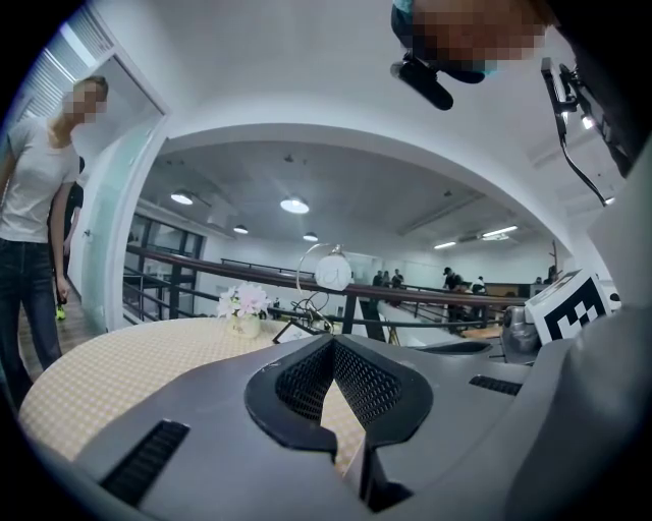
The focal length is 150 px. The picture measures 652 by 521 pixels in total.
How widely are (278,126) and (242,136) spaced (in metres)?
0.378

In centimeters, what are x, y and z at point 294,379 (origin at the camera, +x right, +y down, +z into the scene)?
(-1.7, 5.9, 6.4)

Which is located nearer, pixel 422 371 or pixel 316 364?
pixel 422 371

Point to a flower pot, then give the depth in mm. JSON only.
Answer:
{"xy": [242, 308], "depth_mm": 445}

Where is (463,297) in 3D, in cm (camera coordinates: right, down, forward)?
(103.5, 29.4, 96.4)

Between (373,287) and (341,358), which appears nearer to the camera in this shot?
(341,358)

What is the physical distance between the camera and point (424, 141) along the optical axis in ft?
3.215

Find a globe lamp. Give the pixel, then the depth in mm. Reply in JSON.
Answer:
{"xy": [332, 272], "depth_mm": 502}

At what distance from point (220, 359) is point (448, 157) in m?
1.884

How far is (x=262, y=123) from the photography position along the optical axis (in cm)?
93.4

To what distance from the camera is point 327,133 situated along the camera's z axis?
1.025 metres

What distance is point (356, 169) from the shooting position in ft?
8.657

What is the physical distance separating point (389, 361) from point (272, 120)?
153.2 cm

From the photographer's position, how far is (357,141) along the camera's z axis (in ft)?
3.500

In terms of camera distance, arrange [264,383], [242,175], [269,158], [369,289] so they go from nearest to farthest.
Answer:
[264,383] → [369,289] → [269,158] → [242,175]

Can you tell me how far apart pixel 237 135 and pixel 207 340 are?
1575mm

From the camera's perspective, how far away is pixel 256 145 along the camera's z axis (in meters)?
2.125

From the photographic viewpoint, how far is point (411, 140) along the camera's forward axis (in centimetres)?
97.4

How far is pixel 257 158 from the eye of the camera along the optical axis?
7.986 ft
